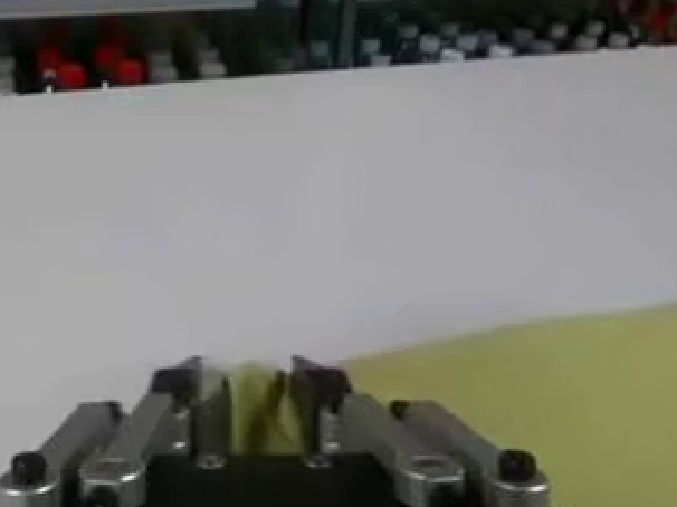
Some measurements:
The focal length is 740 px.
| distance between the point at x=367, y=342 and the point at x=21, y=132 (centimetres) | 21.9 |
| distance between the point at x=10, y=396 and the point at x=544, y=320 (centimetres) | 19.1 |
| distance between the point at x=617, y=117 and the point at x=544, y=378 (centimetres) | 24.9 |
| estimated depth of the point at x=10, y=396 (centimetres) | 21.8 |
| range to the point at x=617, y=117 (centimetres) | 46.0 |
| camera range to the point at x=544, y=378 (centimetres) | 26.2 |
